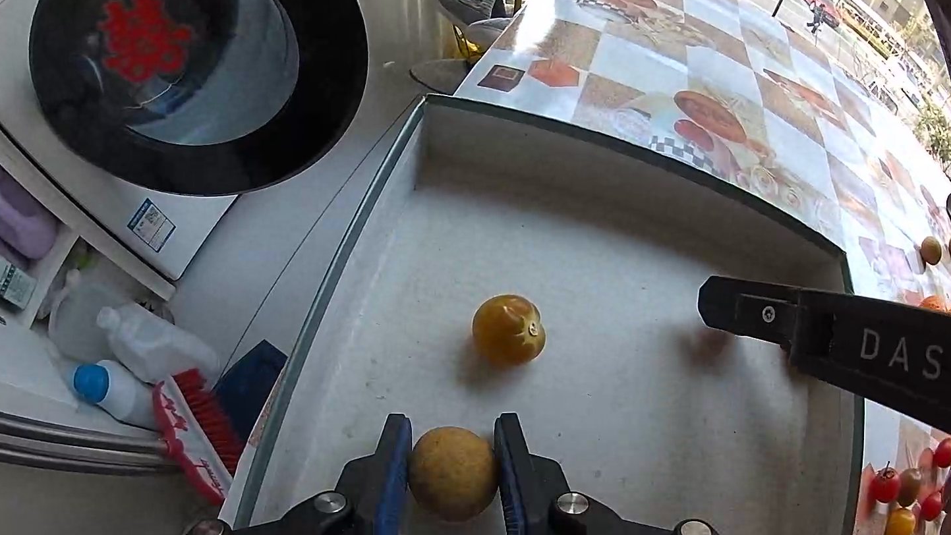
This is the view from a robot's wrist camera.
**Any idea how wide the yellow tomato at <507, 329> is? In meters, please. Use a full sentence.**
The true width of the yellow tomato at <507, 329> is 0.022 m.

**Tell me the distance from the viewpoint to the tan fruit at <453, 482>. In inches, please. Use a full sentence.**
The depth of the tan fruit at <453, 482> is 4.0 in.

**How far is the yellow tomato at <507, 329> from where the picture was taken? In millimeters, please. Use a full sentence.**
Measured from the camera, the yellow tomato at <507, 329> is 123 mm away.

